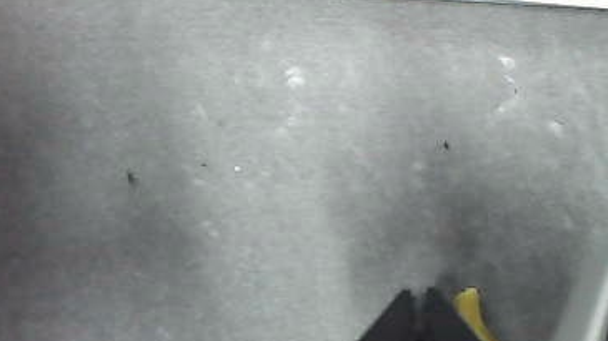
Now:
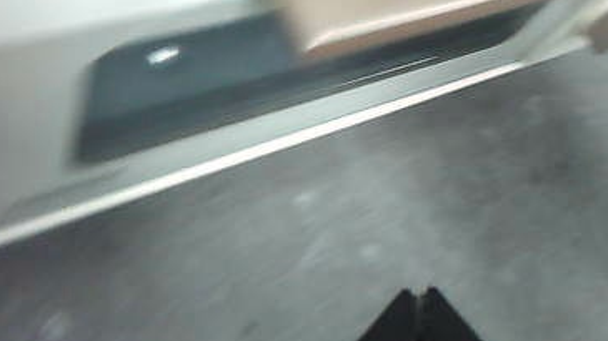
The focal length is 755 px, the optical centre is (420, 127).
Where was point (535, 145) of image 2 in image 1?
out of view
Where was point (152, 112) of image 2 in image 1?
out of view
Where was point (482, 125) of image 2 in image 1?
out of view
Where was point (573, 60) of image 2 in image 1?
out of view
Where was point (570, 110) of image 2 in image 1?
out of view
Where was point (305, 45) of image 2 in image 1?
out of view
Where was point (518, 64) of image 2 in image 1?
out of view
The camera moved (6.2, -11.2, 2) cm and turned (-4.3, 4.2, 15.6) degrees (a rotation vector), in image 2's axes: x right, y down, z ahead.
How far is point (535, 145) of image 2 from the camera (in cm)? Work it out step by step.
Same point in image 1: out of view, so can't triangulate
Depth by eye ≈ 47.7 cm
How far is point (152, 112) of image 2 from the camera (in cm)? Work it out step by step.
Same point in image 1: out of view, so can't triangulate
Depth by eye ≈ 26.3 cm
